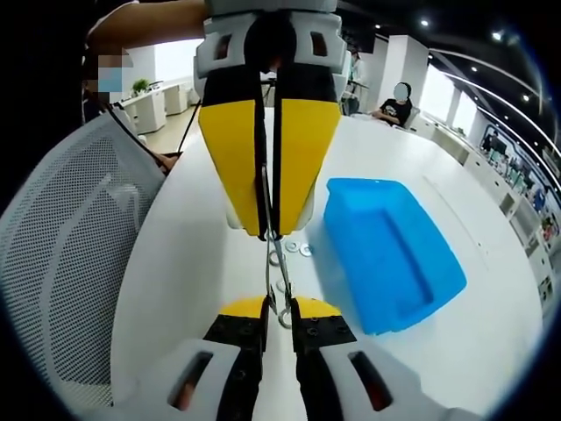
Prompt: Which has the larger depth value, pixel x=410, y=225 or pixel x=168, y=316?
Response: pixel x=410, y=225

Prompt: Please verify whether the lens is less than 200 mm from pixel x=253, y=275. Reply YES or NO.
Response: YES

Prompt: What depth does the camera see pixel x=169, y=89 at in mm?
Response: 2574 mm

